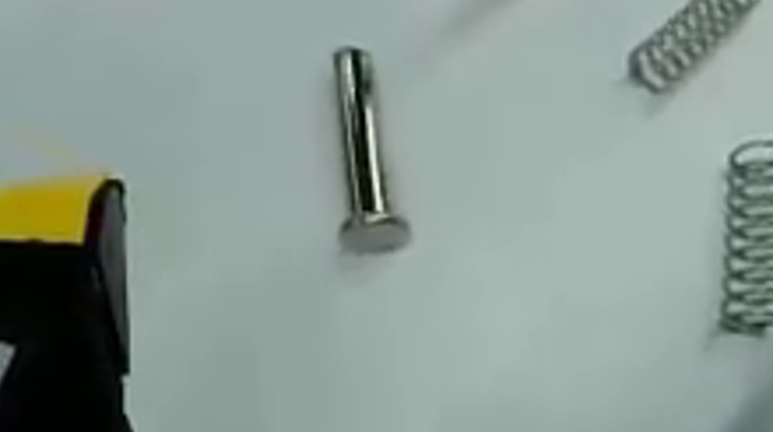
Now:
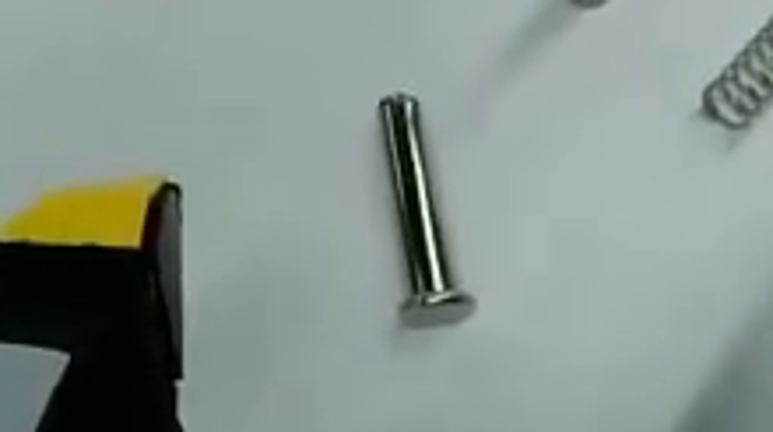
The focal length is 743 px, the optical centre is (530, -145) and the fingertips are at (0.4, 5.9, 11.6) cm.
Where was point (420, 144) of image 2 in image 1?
[367, 90]
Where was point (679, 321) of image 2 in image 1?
[602, 260]
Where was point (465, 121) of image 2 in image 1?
[411, 75]
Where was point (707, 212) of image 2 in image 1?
[633, 166]
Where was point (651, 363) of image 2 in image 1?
[575, 296]
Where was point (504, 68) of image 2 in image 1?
[450, 34]
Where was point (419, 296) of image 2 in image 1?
[359, 215]
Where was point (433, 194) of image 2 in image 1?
[379, 134]
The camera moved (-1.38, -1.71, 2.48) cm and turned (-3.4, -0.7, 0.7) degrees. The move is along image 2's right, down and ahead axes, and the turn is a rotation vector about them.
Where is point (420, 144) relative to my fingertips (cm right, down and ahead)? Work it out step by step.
Same point in image 1: (367, 90)
Lens distortion: noticeable, but triangulation still works here
With the camera's turn undone = (367, 90) rotated by (3.4, 0.7, -0.7) degrees = (382, 44)
Disparity in y = 44 - 144 = -100 px
Pixels from centre = 44 - (-145) = 189 px
Depth = (focal length * move down - pixels from centre * move ahead) / disparity = (743 * (-1.71) - 189 * 2.48) / (-100) = (-1270.53 - 468.72) / (-100) = -1739.25 / (-100) = 17.4 cm
Right of the camera ~ -2.7 cm
Down from the camera ~ 7.2 cm
From the fingertips = (right, down, depth) - fingertips = (-2.7, 7.2, 17.4) - (0.4, 5.9, 11.6) = (-3.1, 1.3, 5.8) cm
Between the fingers? no
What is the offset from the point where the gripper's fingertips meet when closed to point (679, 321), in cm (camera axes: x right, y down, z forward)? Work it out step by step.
Same point in image 1: (602, 260)
Lens distortion: too large to triangulate
Depth ~ 14.4 cm
Right of the camera ~ 3.4 cm
Down from the camera ~ 10.7 cm
From the fingertips = (right, down, depth) - fingertips = (3.4, 10.7, 14.4) - (0.4, 5.9, 11.6) = (3.0, 4.8, 2.8) cm
Between the fingers? no
